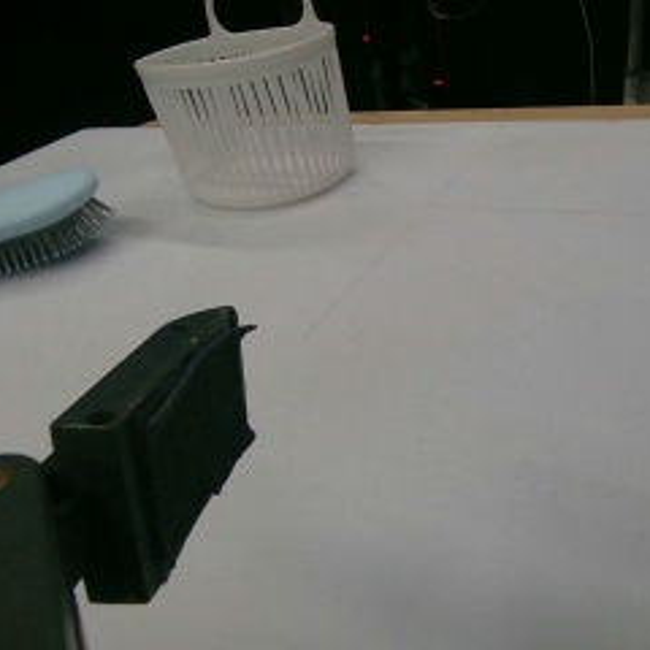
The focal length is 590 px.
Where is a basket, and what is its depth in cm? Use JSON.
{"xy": [242, 88], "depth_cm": 33.5}
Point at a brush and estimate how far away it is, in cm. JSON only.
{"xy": [9, 234], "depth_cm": 34.1}
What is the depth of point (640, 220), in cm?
29.8
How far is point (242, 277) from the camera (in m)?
0.314
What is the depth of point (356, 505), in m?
0.182
